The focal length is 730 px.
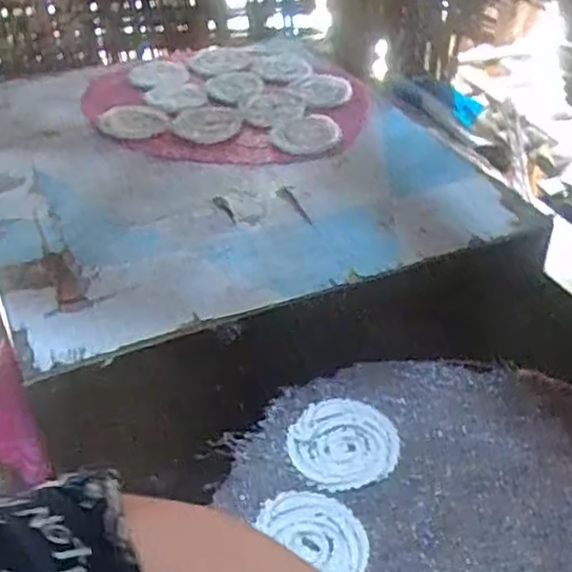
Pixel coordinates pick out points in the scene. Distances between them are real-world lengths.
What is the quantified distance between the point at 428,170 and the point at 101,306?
1.282 ft

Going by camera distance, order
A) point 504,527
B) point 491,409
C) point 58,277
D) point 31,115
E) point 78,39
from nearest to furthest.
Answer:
point 504,527, point 491,409, point 58,277, point 31,115, point 78,39

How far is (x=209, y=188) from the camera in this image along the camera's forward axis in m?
0.785

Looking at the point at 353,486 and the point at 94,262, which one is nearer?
the point at 353,486

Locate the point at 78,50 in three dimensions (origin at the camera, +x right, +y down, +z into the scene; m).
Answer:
(-0.358, -0.405, 1.294)

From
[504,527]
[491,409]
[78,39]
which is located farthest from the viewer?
[78,39]

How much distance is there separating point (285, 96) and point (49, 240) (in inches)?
16.27

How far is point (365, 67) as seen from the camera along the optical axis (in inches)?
54.34

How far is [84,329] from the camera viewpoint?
1.940 feet

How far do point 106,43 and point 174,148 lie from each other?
21.14 inches

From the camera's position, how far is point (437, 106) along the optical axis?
126.3 cm

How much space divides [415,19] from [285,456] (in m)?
0.969

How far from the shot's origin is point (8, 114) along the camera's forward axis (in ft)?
2.934

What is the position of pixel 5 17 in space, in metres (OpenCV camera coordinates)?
(-0.444, -0.425, 1.194)

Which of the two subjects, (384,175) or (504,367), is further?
(384,175)

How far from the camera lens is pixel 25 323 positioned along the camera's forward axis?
59.8 cm

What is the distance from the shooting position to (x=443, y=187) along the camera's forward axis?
0.787 meters

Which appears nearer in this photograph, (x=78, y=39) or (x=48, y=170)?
(x=48, y=170)

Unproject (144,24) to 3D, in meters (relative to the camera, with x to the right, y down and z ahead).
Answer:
(-0.241, -0.445, 1.278)

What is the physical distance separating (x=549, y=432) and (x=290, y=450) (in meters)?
0.203

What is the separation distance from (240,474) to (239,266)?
207 millimetres

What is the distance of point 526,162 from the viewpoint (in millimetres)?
1105

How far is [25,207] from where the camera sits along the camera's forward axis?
2.435 feet
